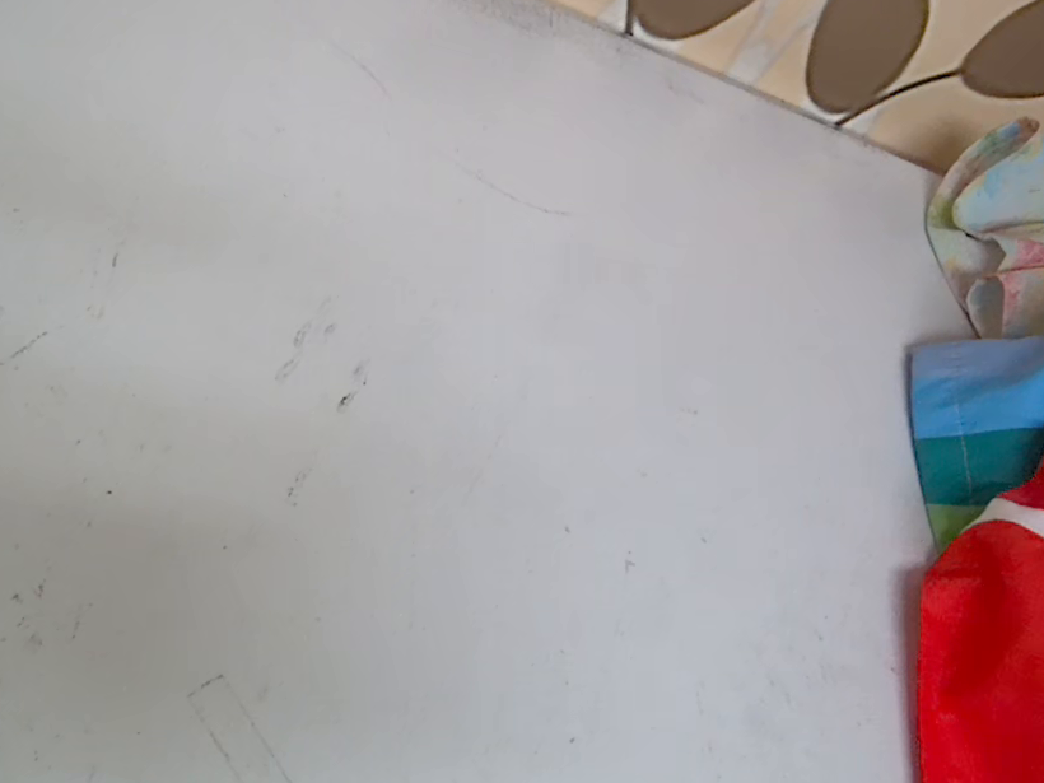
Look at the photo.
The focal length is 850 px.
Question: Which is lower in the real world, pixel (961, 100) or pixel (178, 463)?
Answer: pixel (178, 463)

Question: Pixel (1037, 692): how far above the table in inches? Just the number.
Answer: 0.7

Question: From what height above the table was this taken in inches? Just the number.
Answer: 10.5

